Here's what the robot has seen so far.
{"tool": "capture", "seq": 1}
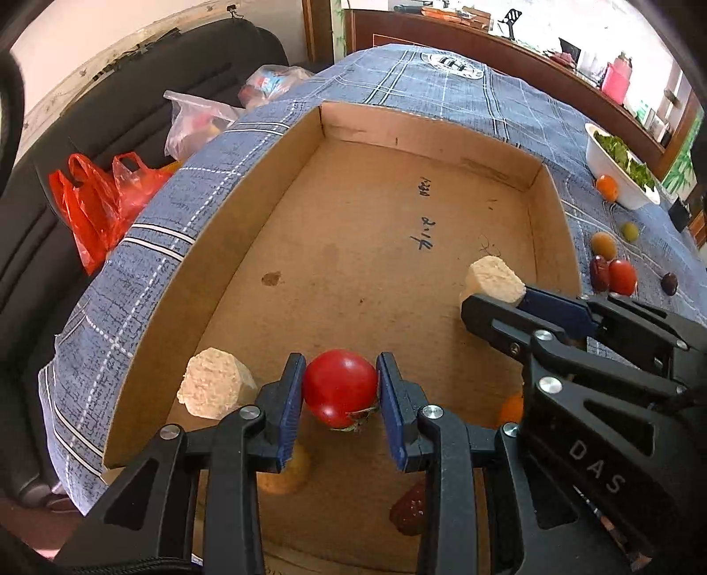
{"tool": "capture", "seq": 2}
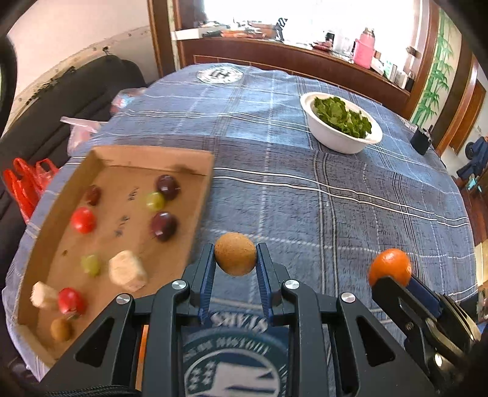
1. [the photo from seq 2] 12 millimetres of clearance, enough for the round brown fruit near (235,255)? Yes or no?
no
